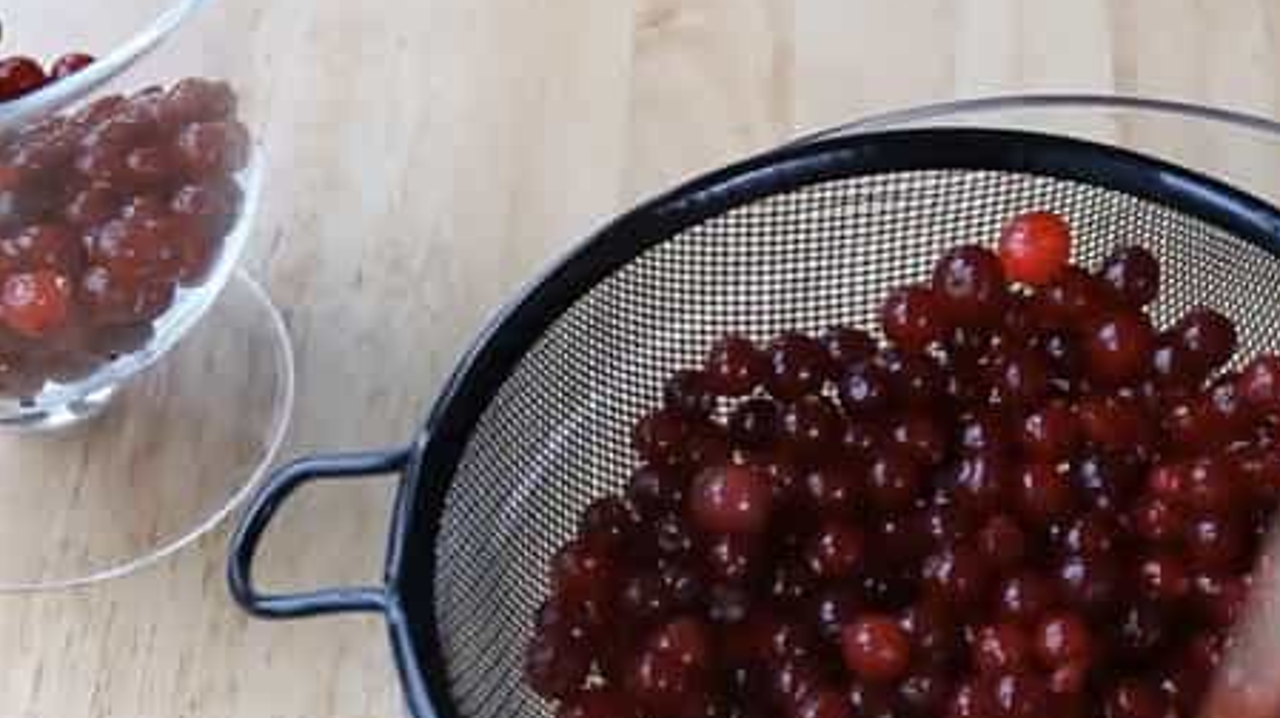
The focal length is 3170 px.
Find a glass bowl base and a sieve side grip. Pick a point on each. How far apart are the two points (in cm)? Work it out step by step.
Glass bowl base: at (75, 462), depth ≈ 57.5 cm
Sieve side grip: at (272, 511), depth ≈ 49.6 cm
Offset across the image ≈ 4.8 cm
Depth offset = 57.5 - 49.6 = 7.9 cm
Total distance = sqrt(offset across the image^2 + depth offset^2) = sqrt(4.8^2 + 7.9^2) = 9.2 cm
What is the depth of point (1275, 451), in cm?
51.8
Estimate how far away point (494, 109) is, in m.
0.616
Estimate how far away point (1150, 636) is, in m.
0.509
